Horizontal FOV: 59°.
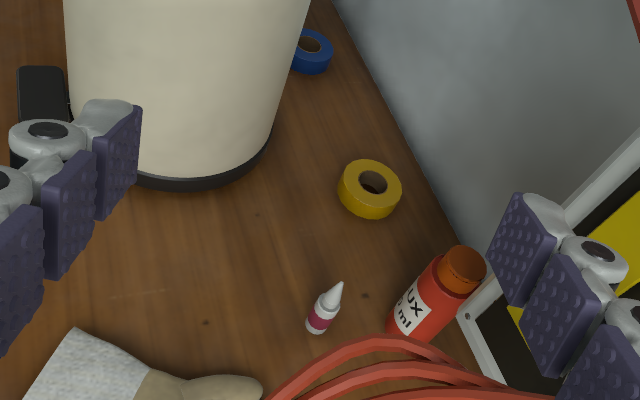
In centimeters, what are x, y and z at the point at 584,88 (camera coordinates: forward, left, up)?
(54.9, -25.7, 10.8)

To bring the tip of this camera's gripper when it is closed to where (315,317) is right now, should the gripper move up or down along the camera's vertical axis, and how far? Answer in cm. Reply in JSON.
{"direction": "down", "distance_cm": 11.9}

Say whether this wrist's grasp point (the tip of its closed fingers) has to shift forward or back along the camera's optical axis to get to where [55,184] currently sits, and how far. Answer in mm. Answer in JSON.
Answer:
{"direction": "back", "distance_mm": 44}

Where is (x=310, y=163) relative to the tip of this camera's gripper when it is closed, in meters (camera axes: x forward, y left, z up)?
(0.594, 0.014, 0.047)

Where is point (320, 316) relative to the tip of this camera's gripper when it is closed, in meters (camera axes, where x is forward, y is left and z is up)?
(0.416, 0.001, -0.117)

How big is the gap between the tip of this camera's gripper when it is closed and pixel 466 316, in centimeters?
30.8

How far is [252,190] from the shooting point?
689 mm

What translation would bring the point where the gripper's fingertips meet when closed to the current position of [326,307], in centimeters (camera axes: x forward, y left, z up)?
(40.8, -0.5, -10.7)

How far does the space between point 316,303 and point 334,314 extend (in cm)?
2.1

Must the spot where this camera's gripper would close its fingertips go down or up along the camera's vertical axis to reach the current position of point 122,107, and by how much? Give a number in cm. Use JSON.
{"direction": "up", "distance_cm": 2.2}

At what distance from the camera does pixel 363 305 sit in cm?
63.3

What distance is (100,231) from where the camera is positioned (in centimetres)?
59.7

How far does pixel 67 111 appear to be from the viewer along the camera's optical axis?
627mm

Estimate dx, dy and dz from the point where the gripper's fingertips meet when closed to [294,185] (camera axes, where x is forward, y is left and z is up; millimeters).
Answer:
(563, 33, 18)

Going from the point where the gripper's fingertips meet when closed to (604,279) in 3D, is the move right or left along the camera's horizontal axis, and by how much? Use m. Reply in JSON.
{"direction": "right", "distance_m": 0.062}

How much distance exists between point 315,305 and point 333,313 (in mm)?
21

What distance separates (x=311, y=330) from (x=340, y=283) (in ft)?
0.279

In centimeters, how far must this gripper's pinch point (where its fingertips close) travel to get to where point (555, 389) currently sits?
27.1

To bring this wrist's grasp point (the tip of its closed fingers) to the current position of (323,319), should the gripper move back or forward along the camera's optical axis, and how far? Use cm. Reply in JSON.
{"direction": "forward", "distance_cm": 41.7}

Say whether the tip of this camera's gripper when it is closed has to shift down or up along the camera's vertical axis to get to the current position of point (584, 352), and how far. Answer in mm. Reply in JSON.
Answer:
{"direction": "down", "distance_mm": 31}
